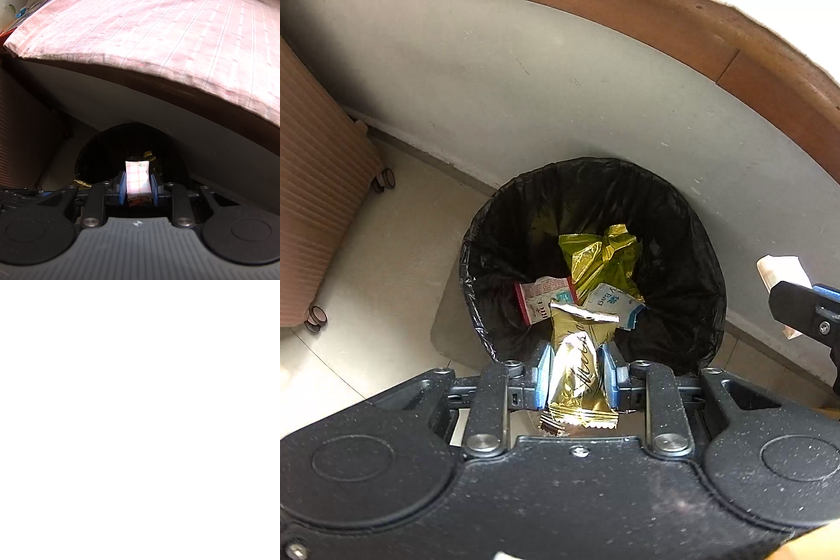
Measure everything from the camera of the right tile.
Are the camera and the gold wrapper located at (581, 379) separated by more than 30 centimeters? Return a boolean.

false

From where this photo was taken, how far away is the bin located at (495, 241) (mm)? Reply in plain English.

The camera sees the bin located at (495, 241) at a depth of 366 millimeters.

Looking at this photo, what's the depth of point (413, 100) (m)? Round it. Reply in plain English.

The camera sees point (413, 100) at a depth of 0.45 meters.

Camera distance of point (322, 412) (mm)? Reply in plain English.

Relative to the camera, point (322, 412) sits at a depth of 658 millimeters.

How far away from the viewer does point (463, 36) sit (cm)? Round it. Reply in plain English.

Point (463, 36) lies at roughly 25 centimeters from the camera.

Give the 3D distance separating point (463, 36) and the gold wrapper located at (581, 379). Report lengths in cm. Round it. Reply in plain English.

The estimated distance from the gold wrapper located at (581, 379) to point (463, 36) is 34 centimeters.

